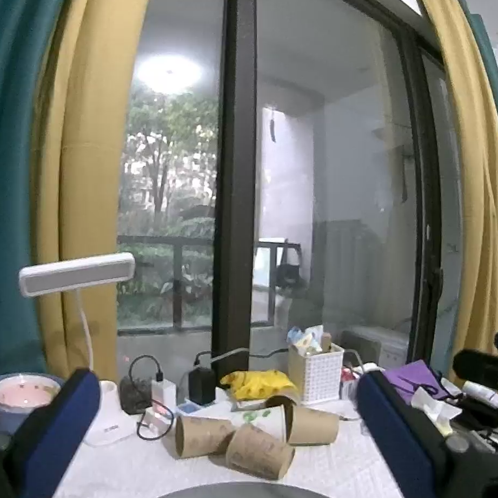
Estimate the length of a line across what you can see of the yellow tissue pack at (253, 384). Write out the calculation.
Real size: about 13.0 cm
Endpoints: (229, 386), (290, 381)
Apparent size = sqrt((290 - 229)^2 + (386 - 381)^2) = 61 px
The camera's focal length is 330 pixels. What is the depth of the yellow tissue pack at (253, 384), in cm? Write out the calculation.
Depth = focal length * real size / apparent size = 330 * 13.0 / 61 = 70.3 cm
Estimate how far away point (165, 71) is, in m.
0.67
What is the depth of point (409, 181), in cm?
112.4
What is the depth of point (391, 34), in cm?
104.4
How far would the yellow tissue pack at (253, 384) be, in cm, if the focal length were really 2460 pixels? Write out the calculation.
Depth = focal length * real size / apparent size = 2460 * 13.0 / 61 = 524.3 cm
